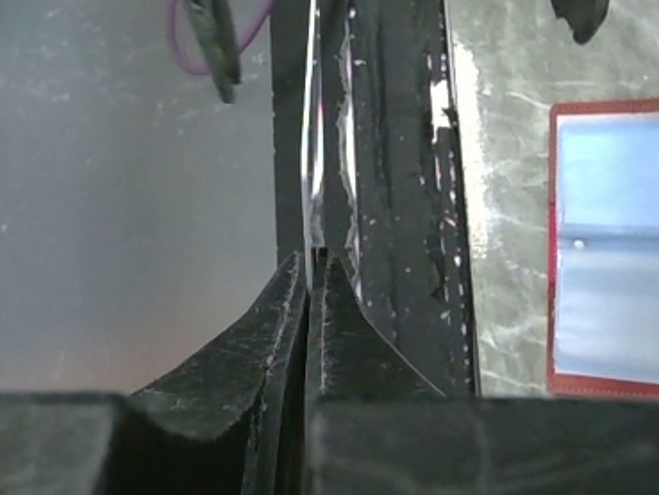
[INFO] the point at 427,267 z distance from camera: 41.2 cm
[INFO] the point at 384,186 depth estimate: 42.7 cm
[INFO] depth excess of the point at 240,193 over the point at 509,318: 7.2 cm
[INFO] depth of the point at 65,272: 51.7 cm
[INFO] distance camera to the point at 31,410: 3.5 cm
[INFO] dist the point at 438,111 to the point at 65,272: 29.4 cm
